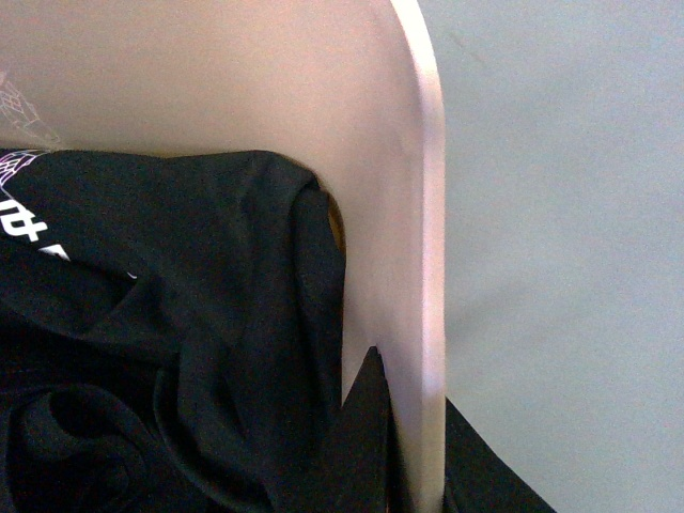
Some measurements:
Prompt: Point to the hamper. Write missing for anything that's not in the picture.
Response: (161, 322)

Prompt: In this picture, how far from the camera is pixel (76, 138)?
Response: 19.8 centimeters

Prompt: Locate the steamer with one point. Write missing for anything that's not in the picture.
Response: missing

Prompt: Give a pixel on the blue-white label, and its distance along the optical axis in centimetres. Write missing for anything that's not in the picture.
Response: missing

